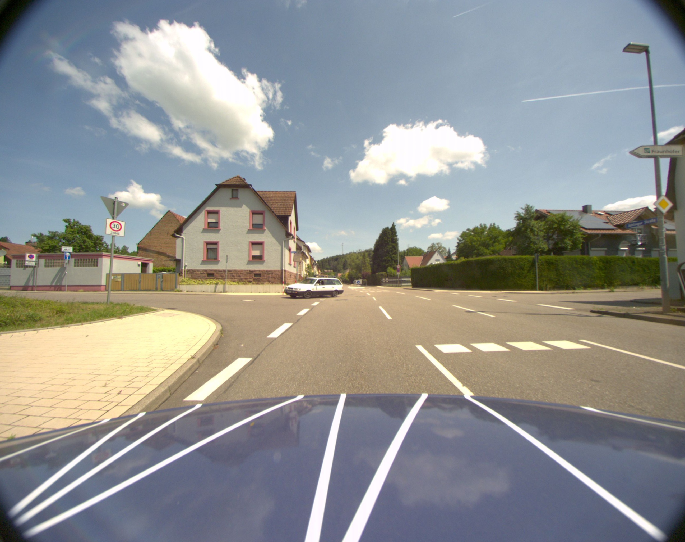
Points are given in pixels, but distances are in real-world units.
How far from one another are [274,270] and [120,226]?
12744 millimetres

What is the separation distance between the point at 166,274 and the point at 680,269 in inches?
1384

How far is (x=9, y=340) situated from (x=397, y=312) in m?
11.1

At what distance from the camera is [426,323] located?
8.35 metres

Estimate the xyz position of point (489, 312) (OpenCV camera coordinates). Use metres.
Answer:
(6.23, 1.66, 10.26)

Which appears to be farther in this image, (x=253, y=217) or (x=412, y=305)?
(x=253, y=217)

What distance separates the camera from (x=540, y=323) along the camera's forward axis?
26.1 feet

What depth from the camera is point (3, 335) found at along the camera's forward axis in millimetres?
5400

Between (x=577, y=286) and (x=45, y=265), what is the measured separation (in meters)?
46.2

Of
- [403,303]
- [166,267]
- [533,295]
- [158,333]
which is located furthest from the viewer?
[166,267]

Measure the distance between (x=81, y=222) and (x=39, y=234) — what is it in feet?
16.0

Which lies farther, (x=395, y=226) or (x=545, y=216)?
(x=395, y=226)

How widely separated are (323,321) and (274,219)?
15923 millimetres

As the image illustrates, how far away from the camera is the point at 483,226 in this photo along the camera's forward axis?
66392mm

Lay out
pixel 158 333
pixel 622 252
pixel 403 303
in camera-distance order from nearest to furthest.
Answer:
pixel 158 333, pixel 403 303, pixel 622 252

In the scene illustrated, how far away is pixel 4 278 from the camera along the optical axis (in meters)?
23.3

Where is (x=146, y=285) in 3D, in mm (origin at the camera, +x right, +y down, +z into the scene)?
(-16881, 1041, 20552)

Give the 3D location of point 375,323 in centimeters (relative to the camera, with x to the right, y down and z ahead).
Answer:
(111, 176, 855)

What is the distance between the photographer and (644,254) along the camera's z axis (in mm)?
24331

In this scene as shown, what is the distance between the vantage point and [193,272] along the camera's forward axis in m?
21.0

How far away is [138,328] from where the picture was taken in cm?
693

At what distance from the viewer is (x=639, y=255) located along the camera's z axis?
2441 cm

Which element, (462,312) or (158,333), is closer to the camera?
(158,333)
